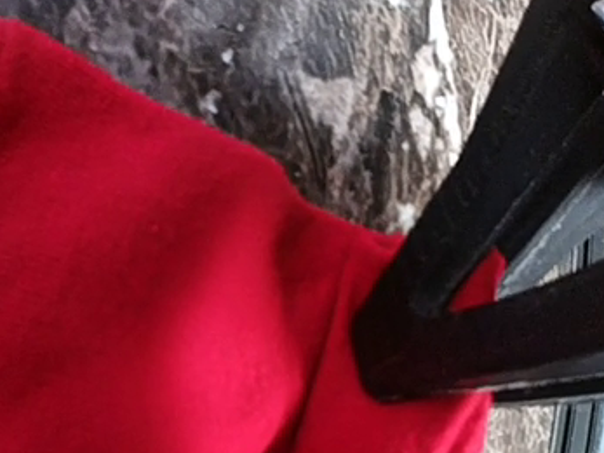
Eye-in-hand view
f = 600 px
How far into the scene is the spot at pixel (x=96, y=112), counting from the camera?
7.3 centimetres.
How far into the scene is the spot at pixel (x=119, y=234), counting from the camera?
7.4 centimetres.
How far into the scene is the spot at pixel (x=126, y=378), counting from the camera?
7.3 centimetres.
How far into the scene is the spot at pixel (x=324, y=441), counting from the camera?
8.8 centimetres.
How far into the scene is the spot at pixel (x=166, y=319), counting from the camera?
7.7 centimetres.
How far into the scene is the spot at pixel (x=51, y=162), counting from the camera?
6.9 centimetres.
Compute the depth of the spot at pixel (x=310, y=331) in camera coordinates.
9.4 centimetres.
